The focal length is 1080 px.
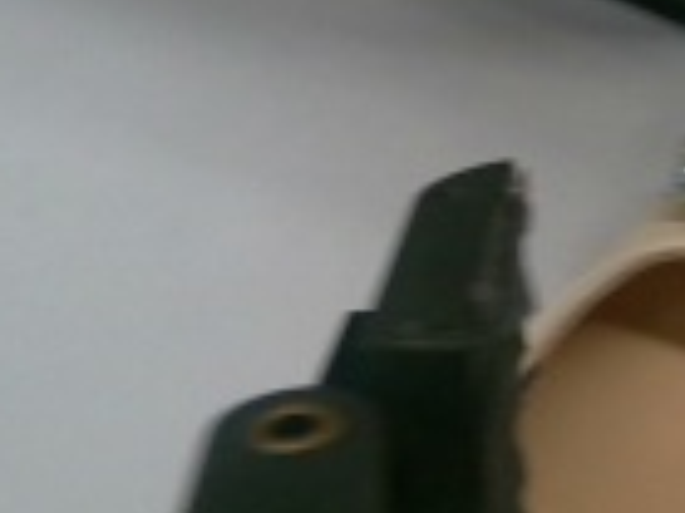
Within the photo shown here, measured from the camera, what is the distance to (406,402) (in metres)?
0.075

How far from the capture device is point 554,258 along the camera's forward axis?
0.808ft

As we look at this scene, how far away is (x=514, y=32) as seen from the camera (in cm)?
28.4

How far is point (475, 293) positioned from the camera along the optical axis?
80 mm

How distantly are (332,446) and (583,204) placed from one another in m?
0.193

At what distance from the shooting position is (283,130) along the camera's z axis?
0.285 meters

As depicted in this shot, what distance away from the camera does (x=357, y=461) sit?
0.068 m

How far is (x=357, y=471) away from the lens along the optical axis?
0.067m

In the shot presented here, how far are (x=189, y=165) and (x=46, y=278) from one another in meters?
0.043

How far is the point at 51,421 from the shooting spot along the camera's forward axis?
0.852 ft

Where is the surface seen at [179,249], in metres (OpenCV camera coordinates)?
(-0.037, -0.002, 0.275)

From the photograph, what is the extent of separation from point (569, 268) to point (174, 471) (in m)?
0.096

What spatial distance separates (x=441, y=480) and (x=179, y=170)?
0.723 ft

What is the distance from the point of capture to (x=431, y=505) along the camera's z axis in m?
0.076

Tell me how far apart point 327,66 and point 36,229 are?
83 mm

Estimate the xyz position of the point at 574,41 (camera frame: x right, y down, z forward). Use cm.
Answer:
(6.1, -5.7, 27.7)

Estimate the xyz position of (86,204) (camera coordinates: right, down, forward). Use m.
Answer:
(-0.062, -0.014, 0.289)

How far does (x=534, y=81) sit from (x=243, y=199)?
7.9 centimetres
